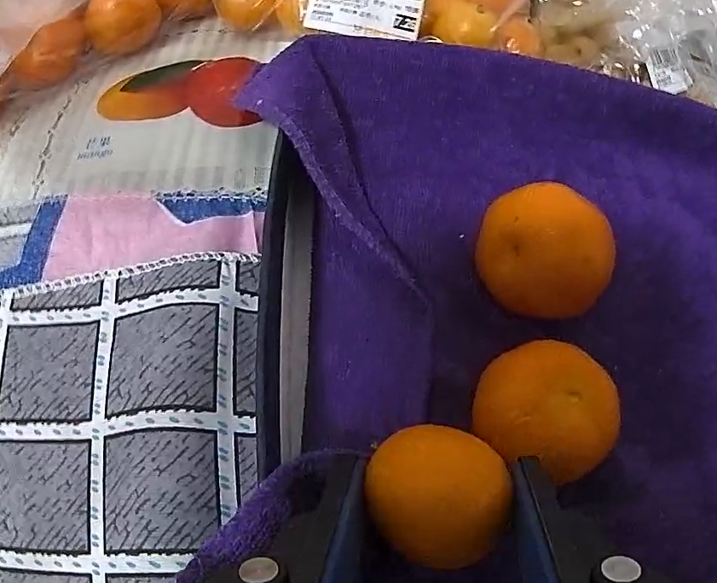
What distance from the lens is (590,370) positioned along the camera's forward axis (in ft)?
0.418

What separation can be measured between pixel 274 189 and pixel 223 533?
0.092 meters

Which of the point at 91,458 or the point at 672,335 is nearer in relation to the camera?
the point at 91,458

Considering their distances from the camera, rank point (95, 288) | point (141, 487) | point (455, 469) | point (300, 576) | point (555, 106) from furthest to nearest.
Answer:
point (555, 106) > point (95, 288) > point (141, 487) > point (455, 469) > point (300, 576)

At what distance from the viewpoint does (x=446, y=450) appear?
0.106 meters

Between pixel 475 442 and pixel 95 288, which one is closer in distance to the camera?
pixel 475 442

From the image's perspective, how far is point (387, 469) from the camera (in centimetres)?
10.6

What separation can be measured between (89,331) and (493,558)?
0.455ft

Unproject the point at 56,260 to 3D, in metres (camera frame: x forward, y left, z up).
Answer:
(0.165, 0.108, 0.013)

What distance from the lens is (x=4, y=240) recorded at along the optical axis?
0.548 feet

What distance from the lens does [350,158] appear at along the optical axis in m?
0.179

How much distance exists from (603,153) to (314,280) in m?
0.139

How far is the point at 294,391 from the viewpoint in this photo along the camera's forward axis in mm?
138

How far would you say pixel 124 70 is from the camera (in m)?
0.221

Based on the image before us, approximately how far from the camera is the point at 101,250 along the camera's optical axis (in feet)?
0.553

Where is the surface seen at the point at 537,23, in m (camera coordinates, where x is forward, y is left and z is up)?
(0.236, -0.086, 0.141)

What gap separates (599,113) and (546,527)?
18.2 centimetres

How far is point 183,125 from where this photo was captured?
0.666 ft

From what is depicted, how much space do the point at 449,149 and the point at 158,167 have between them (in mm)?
112

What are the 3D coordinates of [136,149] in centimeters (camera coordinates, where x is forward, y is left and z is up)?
(19.4, 9.0, 5.7)

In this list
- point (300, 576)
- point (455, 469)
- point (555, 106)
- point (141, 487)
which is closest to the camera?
point (300, 576)

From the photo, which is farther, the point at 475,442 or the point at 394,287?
the point at 394,287

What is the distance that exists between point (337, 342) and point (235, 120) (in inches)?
4.39
